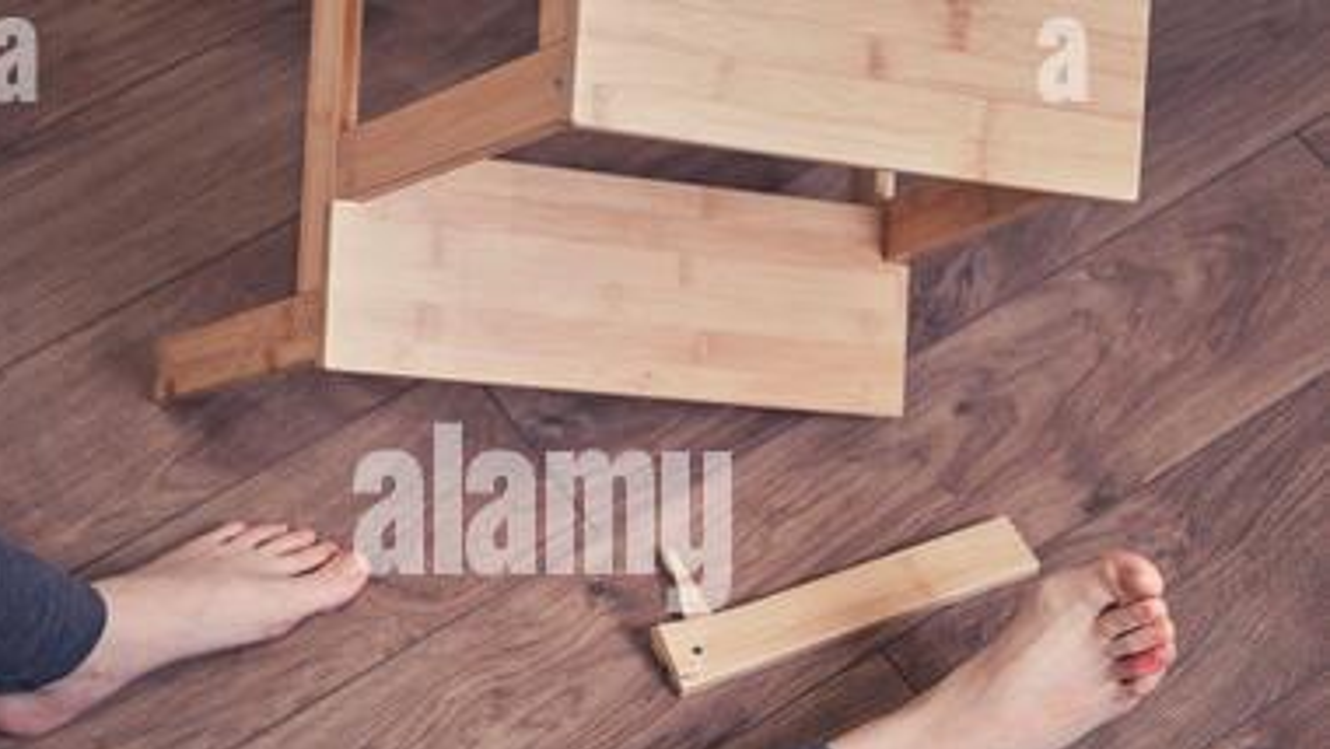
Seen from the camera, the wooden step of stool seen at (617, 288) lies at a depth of 66.6 inches.
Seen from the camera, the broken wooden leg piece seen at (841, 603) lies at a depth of 68.8 inches.
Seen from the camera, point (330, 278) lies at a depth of 62.6 inches.
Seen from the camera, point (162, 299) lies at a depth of 68.8 inches.
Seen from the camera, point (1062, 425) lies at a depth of 71.3 inches.
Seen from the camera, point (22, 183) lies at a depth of 68.8 inches.
